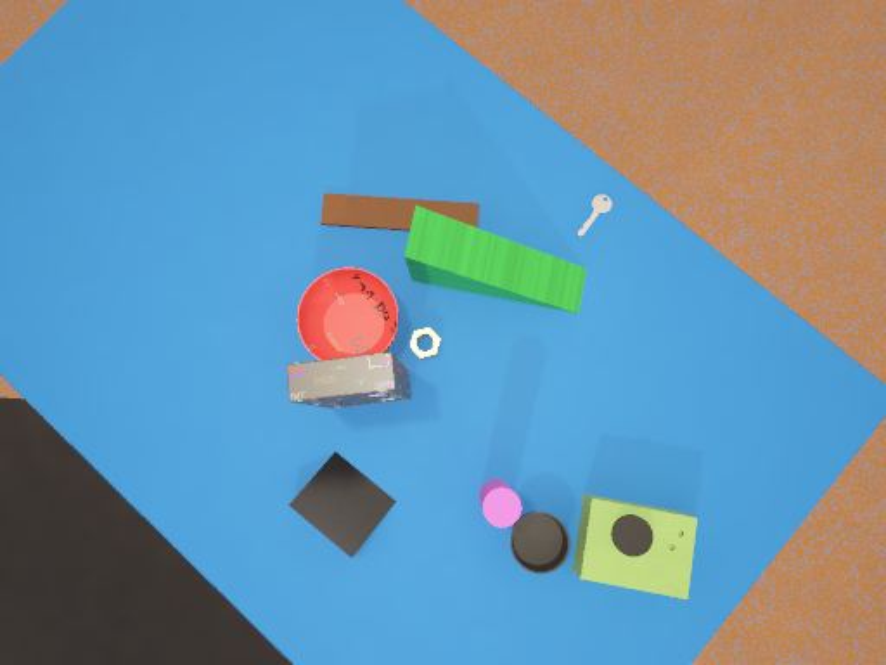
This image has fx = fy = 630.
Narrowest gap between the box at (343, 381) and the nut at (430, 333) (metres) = 0.016
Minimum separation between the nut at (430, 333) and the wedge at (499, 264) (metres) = 0.043
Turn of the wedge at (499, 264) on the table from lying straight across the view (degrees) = 12
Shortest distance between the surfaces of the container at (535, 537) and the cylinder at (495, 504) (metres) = 0.011
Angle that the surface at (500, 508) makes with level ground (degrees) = 0
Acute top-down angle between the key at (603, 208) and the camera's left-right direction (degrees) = 62
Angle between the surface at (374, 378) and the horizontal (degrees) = 0
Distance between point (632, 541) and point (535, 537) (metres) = 0.085
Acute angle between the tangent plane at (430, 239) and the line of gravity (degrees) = 62
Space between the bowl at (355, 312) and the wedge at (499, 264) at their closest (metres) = 0.024
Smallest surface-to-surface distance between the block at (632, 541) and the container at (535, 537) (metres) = 0.010
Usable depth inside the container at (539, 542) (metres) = 0.017
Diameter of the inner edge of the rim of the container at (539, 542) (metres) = 0.048
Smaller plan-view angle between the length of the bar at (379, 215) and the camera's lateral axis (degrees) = 5
